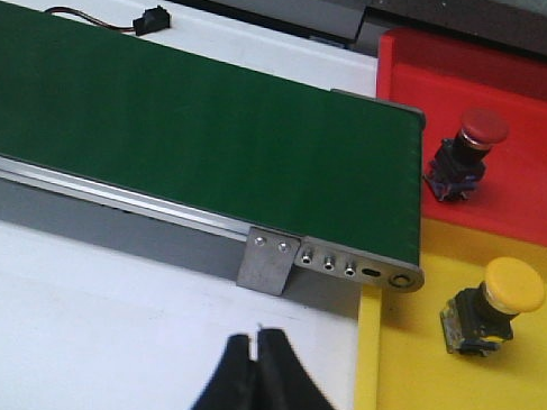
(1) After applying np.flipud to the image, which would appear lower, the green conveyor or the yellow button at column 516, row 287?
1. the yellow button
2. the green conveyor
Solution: 2
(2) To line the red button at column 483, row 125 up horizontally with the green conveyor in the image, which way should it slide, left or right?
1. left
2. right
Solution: 1
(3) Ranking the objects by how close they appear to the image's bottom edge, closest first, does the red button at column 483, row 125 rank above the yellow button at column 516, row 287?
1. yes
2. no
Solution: 2
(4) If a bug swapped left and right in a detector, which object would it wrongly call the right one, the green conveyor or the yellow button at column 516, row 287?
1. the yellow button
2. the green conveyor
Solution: 2
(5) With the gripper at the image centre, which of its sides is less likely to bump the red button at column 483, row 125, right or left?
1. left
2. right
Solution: 1
